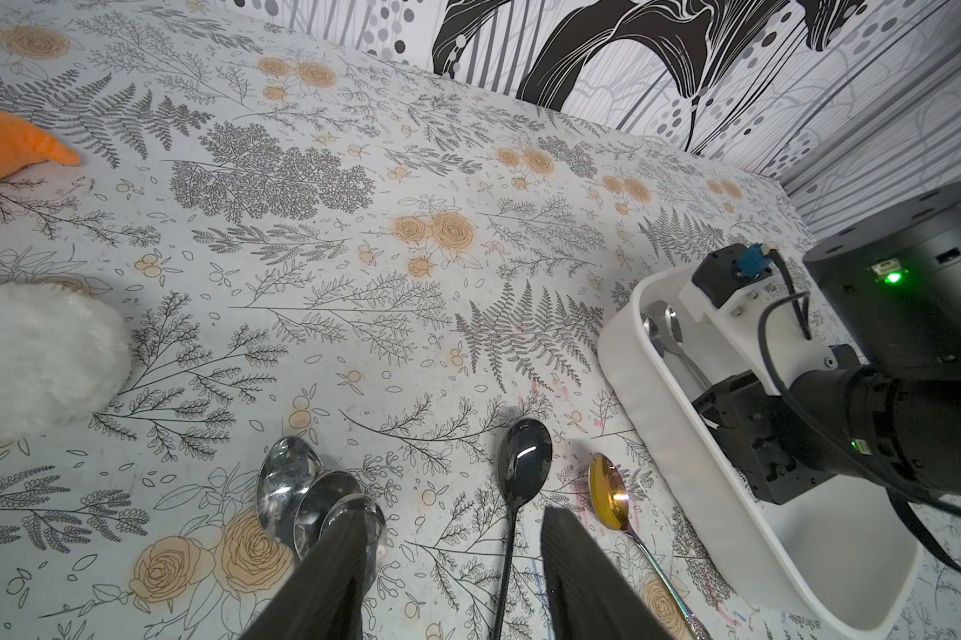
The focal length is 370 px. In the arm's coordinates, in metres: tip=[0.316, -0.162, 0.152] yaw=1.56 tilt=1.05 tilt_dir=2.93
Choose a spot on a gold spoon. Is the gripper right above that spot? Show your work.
Gold spoon: pixel (610, 497)
Where the gripper would land: (372, 541)
Offset right in the image ~ 0.158 m
Offset up in the image ~ 0.025 m
Image right, in the arm's axes = (cos(yaw), sin(yaw)) = (cos(1.56), sin(1.56)) = (0.011, 1.000)
Image up, in the arm's axes = (-sin(yaw), cos(yaw)) = (-1.000, 0.011)
Move = offset right * image right + offset up * image up = 0.158 * (0.011, 1.000) + 0.025 * (-1.000, 0.011) = (-0.023, 0.158) m
Target = tip + move = (0.316, -0.162) + (-0.023, 0.158) = (0.293, -0.004) m
Length of the move = sqrt((-0.023)**2 + 0.158**2) = 0.160 m
Lined up (within 0.02 m)? 0.160 >= 0.02, so no
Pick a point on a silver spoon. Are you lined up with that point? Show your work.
Silver spoon: pixel (660, 312)
Where the gripper would land: (372, 541)
Offset right in the image ~ 0.254 m
Offset up in the image ~ 0.179 m
Image right, in the arm's axes = (cos(yaw), sin(yaw)) = (cos(1.56), sin(1.56)) = (0.011, 1.000)
Image up, in the arm's axes = (-sin(yaw), cos(yaw)) = (-1.000, 0.011)
Move = offset right * image right + offset up * image up = 0.254 * (0.011, 1.000) + 0.179 * (-1.000, 0.011) = (-0.176, 0.256) m
Target = tip + move = (0.316, -0.162) + (-0.176, 0.256) = (0.140, 0.094) m
Length of the move = sqrt((-0.176)**2 + 0.256**2) = 0.311 m
Lined up (within 0.02 m)? 0.311 >= 0.02, so no
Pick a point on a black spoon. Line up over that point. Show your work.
Black spoon: pixel (523, 456)
Where the gripper would land: (372, 541)
Offset right in the image ~ 0.093 m
Offset up in the image ~ 0.045 m
Image right, in the arm's axes = (cos(yaw), sin(yaw)) = (cos(1.56), sin(1.56)) = (0.011, 1.000)
Image up, in the arm's axes = (-sin(yaw), cos(yaw)) = (-1.000, 0.011)
Move = offset right * image right + offset up * image up = 0.093 * (0.011, 1.000) + 0.045 * (-1.000, 0.011) = (-0.044, 0.093) m
Target = tip + move = (0.316, -0.162) + (-0.044, 0.093) = (0.272, -0.069) m
Length of the move = sqrt((-0.044)**2 + 0.093**2) = 0.103 m
Lined up before the move (within 0.02 m)? 0.103 >= 0.02, so no
